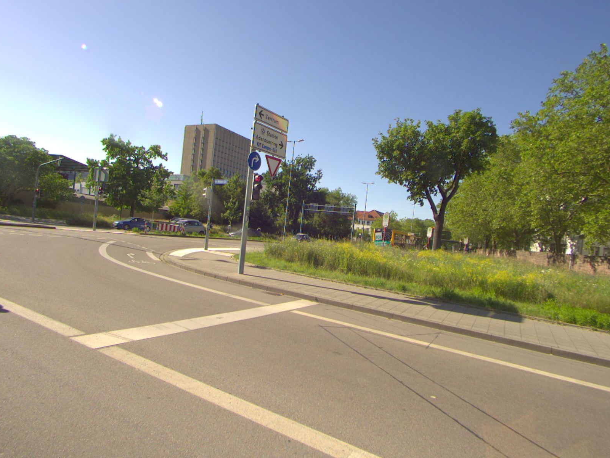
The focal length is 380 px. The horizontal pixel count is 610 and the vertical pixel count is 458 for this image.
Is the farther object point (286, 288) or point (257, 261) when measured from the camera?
point (257, 261)

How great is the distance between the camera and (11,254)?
10530mm

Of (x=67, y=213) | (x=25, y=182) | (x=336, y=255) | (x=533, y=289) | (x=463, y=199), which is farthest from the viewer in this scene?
(x=463, y=199)

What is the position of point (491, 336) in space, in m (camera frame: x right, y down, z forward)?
(3.77, 2.10, 7.81)

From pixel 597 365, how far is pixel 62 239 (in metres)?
18.7

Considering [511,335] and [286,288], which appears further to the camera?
[286,288]

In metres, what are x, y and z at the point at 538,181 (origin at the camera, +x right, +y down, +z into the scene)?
(20.70, -4.06, 34.81)

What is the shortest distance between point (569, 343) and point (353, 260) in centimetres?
754

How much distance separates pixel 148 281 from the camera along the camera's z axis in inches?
365

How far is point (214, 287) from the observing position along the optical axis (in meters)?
9.76

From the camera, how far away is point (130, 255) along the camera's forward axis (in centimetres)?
1446

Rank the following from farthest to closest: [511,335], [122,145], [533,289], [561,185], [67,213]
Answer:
[122,145] → [67,213] → [561,185] → [533,289] → [511,335]

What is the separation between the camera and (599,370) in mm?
6615

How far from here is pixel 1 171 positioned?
118 ft

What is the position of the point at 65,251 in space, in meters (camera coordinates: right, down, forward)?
(-8.50, 0.76, 12.87)

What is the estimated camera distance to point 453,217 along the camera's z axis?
178 ft

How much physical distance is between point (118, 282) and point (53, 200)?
47.5 meters

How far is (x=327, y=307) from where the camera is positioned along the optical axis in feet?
29.8

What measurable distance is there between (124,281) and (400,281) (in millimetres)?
8953

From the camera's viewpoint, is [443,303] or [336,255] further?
[336,255]

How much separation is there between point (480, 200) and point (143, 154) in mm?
48577

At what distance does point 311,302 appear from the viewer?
9.47 metres

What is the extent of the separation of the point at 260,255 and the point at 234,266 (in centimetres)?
202
